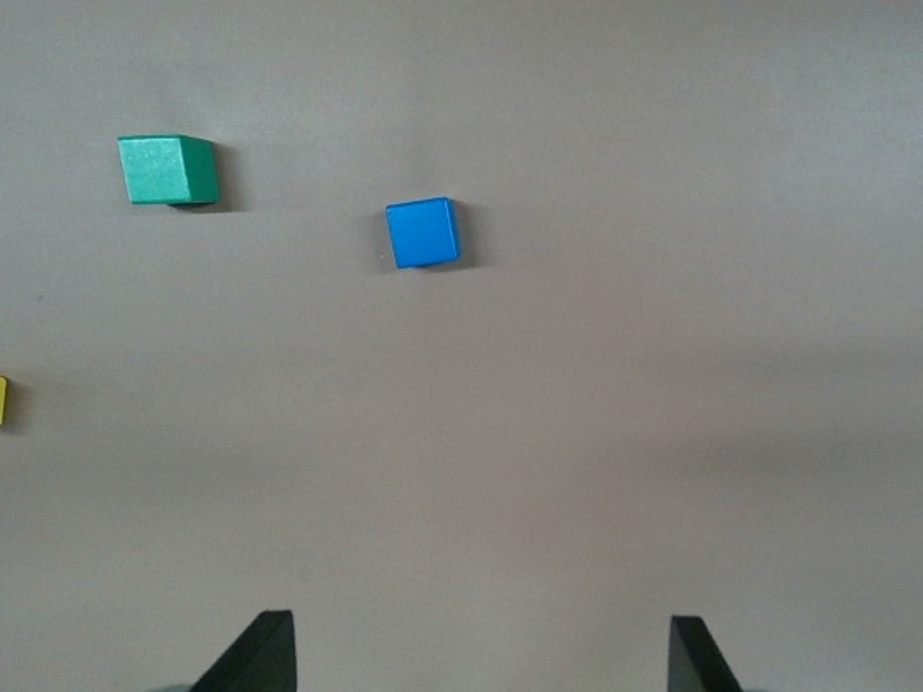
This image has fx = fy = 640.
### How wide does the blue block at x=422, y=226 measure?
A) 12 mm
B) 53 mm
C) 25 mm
B

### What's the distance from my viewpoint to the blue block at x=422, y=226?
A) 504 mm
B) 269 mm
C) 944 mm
A

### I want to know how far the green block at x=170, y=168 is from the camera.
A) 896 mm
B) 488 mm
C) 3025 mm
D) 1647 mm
B

